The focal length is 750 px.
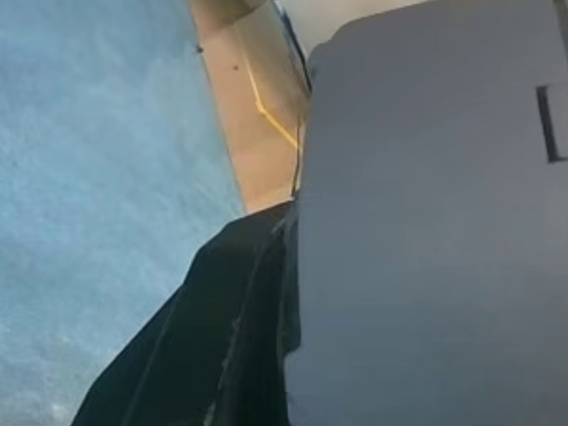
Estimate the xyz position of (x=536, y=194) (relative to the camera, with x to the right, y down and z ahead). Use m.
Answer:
(0.023, -0.002, 0.065)

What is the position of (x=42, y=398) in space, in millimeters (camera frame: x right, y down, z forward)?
(-64, 50, 219)

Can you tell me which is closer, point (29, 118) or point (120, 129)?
point (29, 118)

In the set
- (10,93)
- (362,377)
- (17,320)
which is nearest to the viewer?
(362,377)

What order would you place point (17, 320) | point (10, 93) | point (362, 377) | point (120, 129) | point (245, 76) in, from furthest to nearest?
point (245, 76)
point (120, 129)
point (10, 93)
point (17, 320)
point (362, 377)

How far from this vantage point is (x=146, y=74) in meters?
0.41

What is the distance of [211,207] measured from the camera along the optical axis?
41.8 centimetres

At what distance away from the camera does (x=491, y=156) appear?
0.223 ft

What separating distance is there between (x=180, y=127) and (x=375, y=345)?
14.75 inches

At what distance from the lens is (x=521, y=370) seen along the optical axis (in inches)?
2.46

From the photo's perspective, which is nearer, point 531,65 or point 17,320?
point 531,65

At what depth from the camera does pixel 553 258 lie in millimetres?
63

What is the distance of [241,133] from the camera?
0.55 m

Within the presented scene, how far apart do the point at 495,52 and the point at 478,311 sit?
2.8cm

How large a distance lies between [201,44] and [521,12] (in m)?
0.49

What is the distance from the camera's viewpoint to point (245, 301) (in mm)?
76

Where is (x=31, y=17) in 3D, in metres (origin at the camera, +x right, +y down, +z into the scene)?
(-0.102, -0.080, 0.315)

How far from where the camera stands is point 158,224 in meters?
0.34

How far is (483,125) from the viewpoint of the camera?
7.0 cm

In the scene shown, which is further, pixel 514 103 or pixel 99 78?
pixel 99 78
